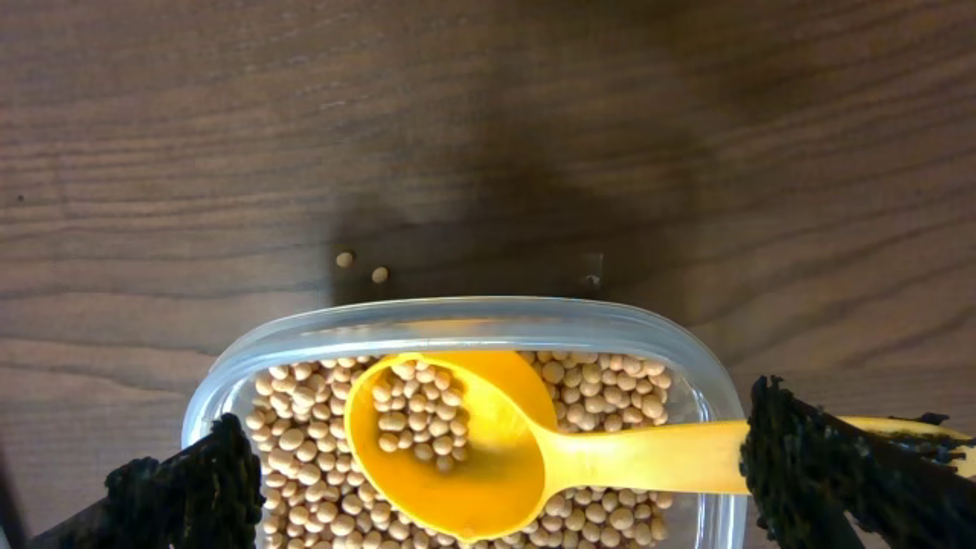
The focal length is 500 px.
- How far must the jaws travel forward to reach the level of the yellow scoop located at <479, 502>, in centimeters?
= 5
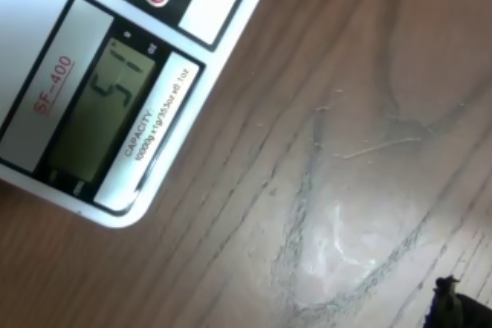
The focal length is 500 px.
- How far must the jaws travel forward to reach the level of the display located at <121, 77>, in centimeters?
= 11
